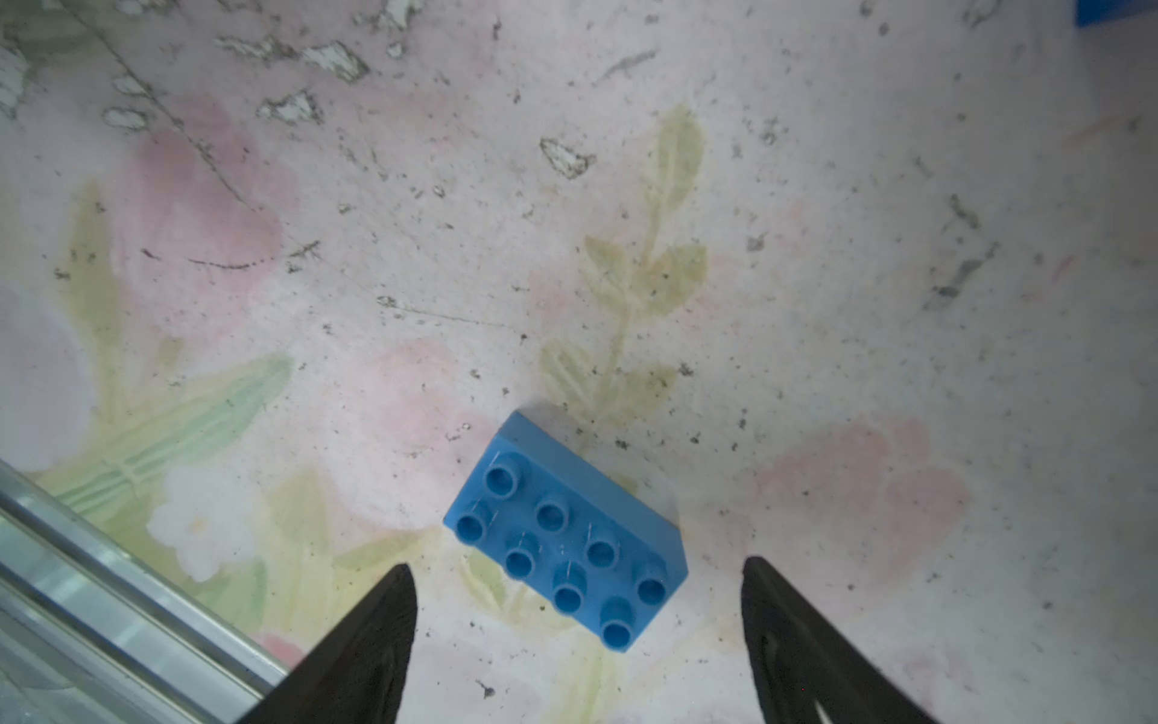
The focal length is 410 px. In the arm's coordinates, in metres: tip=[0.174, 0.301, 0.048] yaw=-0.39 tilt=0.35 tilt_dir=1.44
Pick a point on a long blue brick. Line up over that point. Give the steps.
Long blue brick: pixel (567, 533)
Spot straight below the gripper: (580, 551)
Error right in the image ≈ -0.003 m
Error up in the image ≈ 0.003 m
Image right, in the arm's axes = (cos(yaw), sin(yaw)) = (cos(-0.39), sin(-0.39)) = (0.925, -0.380)
Image up, in the arm's axes = (-sin(yaw), cos(yaw)) = (0.380, 0.925)
Move = error right · image right + error up · image up = -0.003 · (0.925, -0.380) + 0.003 · (0.380, 0.925) = (-0.002, 0.004) m
Target = tip + move = (0.174, 0.301) + (-0.002, 0.004) = (0.172, 0.305) m
Distance to move = √((-0.002)² + 0.004²) = 0.004 m
Lined up already (within 0.02 m)? 0.004 < 0.02, so yes
